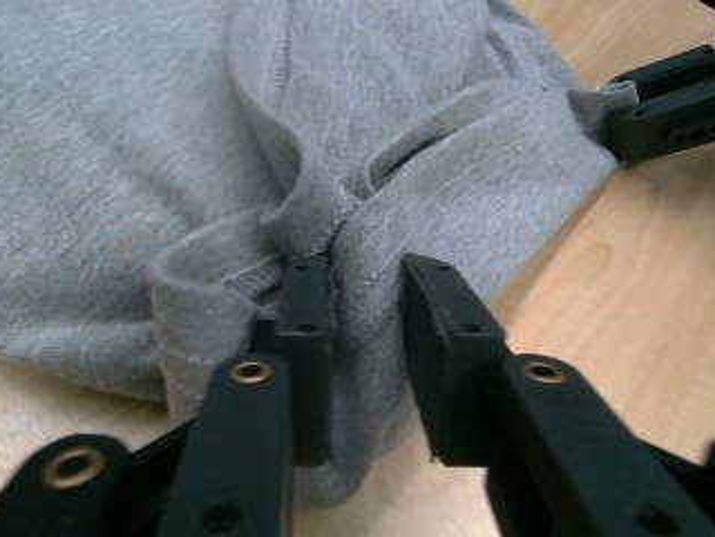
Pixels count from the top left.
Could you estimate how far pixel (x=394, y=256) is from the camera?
The camera sees pixel (x=394, y=256) at a depth of 10.1 centimetres.
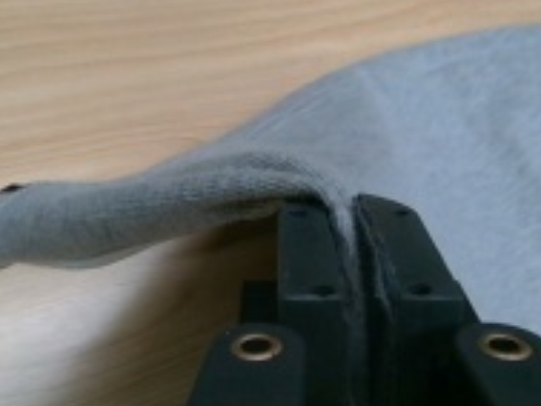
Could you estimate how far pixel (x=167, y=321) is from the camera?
The camera sees pixel (x=167, y=321) at a depth of 22.1 centimetres.
